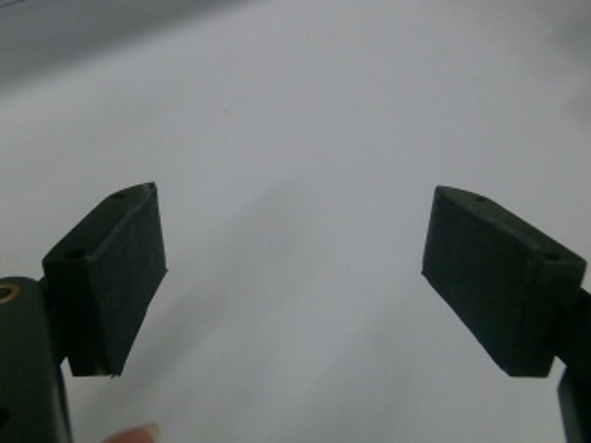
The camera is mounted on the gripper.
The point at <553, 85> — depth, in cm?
Its depth is about 28.9 cm.

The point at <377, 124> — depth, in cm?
Its depth is about 21.6 cm.

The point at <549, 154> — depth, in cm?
Its depth is about 25.1 cm.

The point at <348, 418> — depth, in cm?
Its depth is about 14.2 cm.

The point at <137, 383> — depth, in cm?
Its depth is about 12.5 cm.

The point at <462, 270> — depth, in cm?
Its depth is about 9.6 cm.

